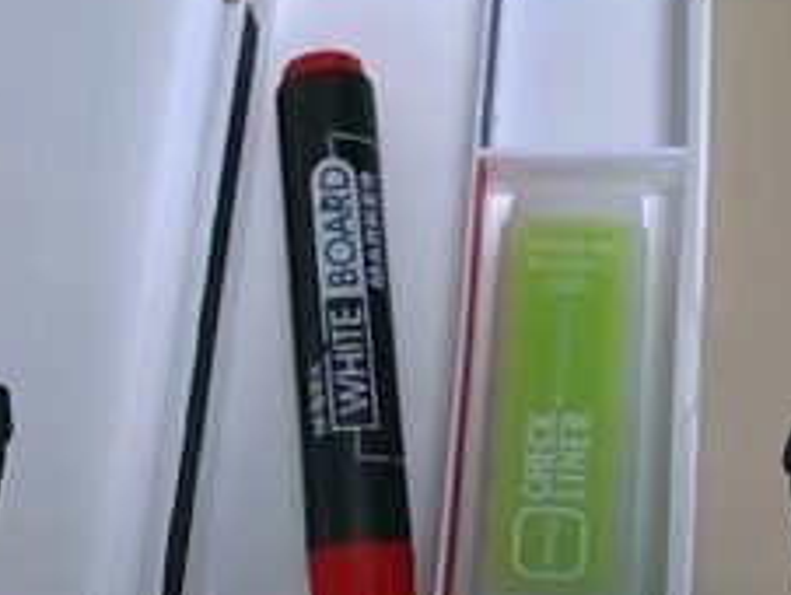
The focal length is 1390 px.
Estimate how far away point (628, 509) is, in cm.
22.4
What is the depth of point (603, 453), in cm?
22.5
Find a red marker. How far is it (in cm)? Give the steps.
Pixel: (330, 152)
Endpoints: (304, 406), (398, 398)
Size in the image = sqrt((398 - 304)^2 + (406 - 398)^2) = 94 px
Physical size ≈ 1.6 cm
Depth = focal length * physical size / size in the image = 1390 * 1.6 / 94 = 23.7 cm
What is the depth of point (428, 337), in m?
0.25
